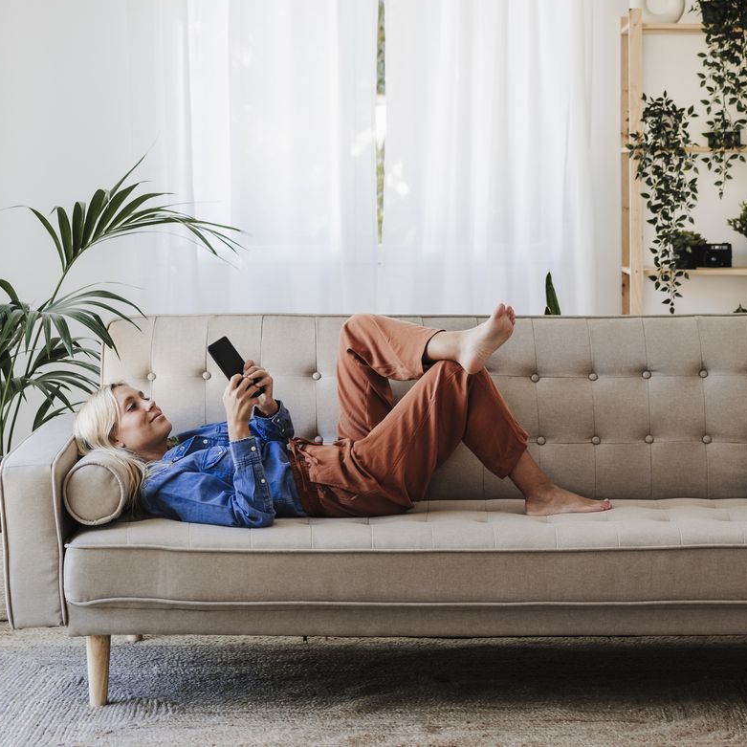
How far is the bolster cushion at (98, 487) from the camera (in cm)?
236.9
